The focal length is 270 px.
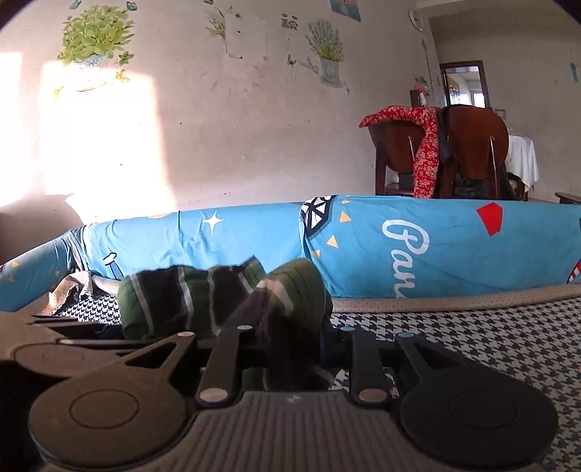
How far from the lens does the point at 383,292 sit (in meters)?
0.451

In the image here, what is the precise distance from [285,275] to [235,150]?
1.093 metres

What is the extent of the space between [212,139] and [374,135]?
88.2cm

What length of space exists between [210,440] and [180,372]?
31mm

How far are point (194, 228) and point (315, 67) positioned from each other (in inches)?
48.65

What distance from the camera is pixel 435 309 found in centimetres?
39.8

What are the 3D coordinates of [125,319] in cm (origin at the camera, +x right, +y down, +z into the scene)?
(-11.7, 4.7, 16.0)

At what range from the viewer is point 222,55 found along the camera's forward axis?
923 millimetres

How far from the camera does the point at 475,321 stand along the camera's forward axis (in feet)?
1.142

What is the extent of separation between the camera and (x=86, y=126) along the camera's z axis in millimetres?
682

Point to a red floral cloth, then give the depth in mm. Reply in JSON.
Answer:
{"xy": [421, 145], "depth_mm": 1085}

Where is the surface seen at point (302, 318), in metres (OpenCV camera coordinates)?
(0.004, 0.027, 0.109)

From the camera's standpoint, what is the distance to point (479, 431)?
1.46 inches

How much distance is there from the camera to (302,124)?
4.138 feet

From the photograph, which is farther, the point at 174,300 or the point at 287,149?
the point at 287,149

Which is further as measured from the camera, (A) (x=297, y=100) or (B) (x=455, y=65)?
(B) (x=455, y=65)

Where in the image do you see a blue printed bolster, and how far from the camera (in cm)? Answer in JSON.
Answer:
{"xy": [399, 247], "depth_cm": 43.6}

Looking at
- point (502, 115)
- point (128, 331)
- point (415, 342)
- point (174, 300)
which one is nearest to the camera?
point (415, 342)

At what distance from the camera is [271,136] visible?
1.171m
